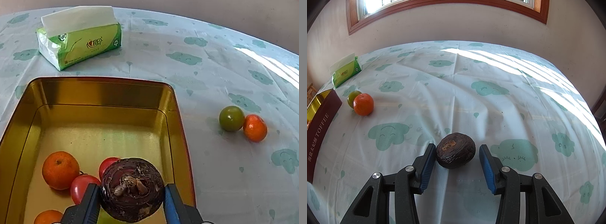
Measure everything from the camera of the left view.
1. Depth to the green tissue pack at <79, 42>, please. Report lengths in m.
0.295 meters
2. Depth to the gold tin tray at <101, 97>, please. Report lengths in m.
0.253 meters
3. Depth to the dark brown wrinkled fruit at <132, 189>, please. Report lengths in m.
0.105 meters
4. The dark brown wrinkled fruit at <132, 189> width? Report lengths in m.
0.035 meters
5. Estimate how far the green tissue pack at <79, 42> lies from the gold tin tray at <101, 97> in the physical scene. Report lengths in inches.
4.7 inches
